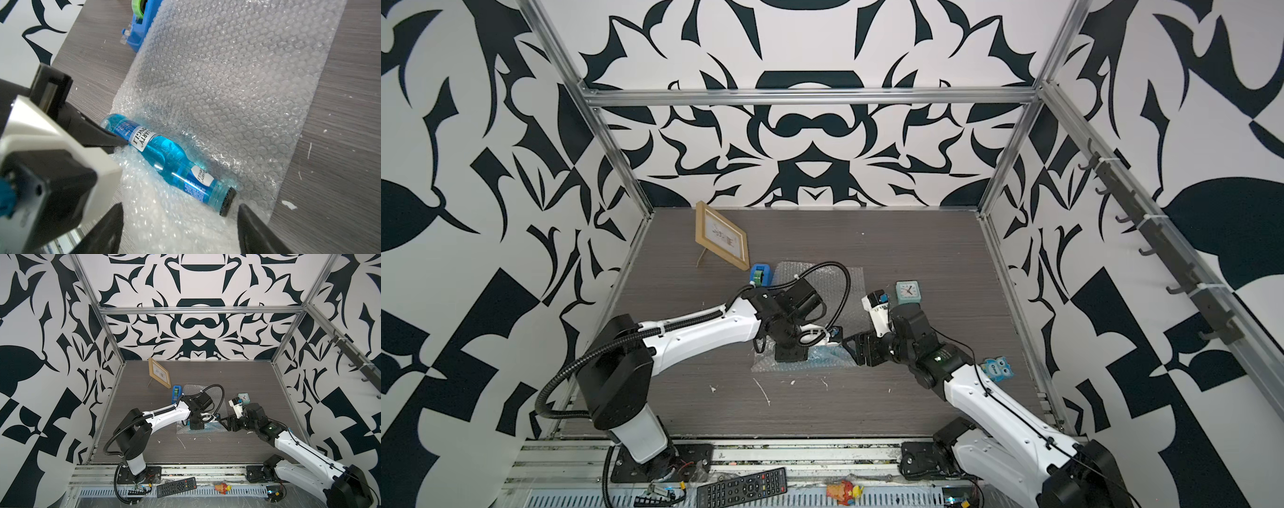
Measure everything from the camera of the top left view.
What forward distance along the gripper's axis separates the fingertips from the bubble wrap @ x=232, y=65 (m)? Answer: The bubble wrap @ x=232, y=65 lies ahead of the gripper tips, along the gripper axis, by 0.174 m.
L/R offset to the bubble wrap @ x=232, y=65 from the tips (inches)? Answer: Lining my fingers up with the bubble wrap @ x=232, y=65 takes a sideways move of 2.7 in to the right.
